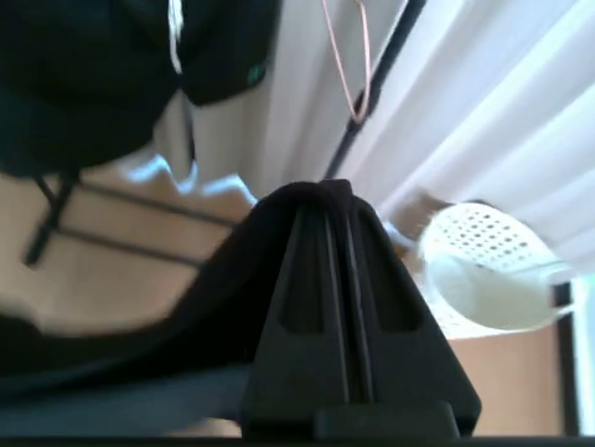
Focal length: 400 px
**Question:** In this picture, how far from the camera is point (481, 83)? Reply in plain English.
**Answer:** The range from the camera to point (481, 83) is 30.6in.

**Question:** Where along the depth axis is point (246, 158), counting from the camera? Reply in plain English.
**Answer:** The camera is separated from point (246, 158) by 49.0in.

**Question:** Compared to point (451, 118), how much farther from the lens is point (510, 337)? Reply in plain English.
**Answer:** The depth of point (510, 337) exceeds that of point (451, 118) by 21.2in.

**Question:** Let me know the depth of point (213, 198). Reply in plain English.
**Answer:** Point (213, 198) has a depth from the camera of 55.3in.

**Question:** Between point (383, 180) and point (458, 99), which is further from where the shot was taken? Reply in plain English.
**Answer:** Comparing point (458, 99) with point (383, 180), the object at greater depth is point (383, 180).

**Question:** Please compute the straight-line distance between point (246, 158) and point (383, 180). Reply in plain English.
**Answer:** Point (246, 158) and point (383, 180) are 16.6in apart.

